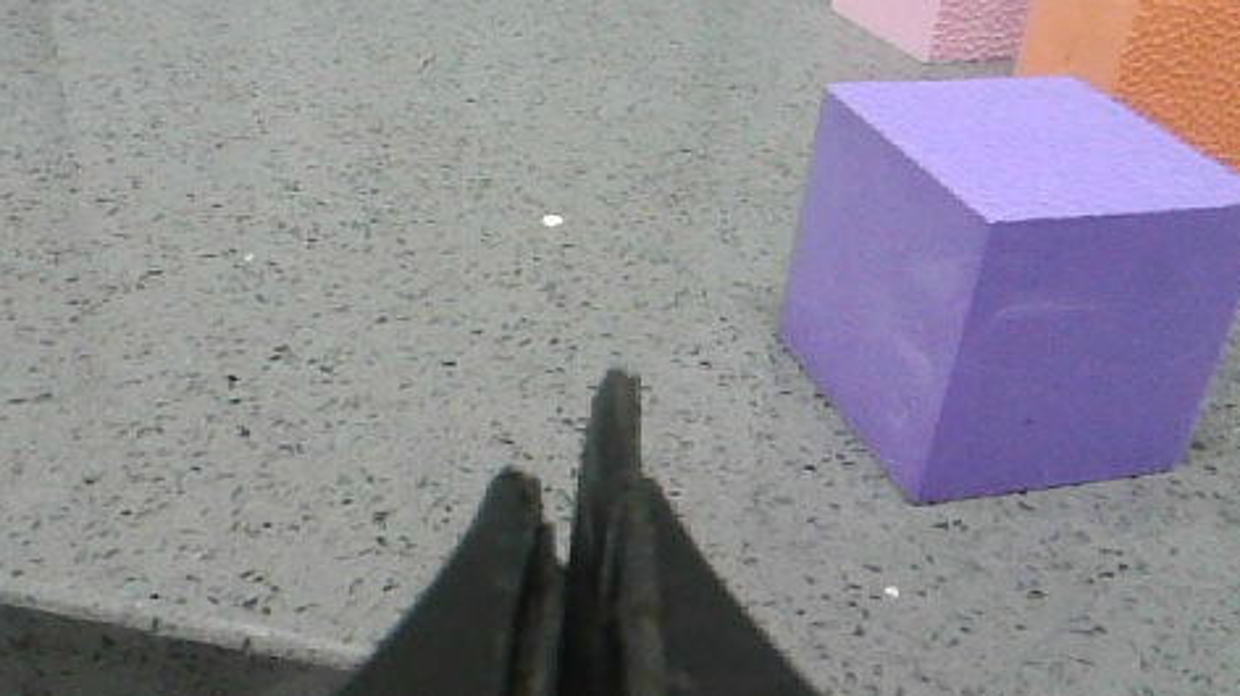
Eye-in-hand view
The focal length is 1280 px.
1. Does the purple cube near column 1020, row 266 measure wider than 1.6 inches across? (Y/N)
Y.
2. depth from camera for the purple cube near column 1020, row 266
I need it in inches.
~8.5 inches.
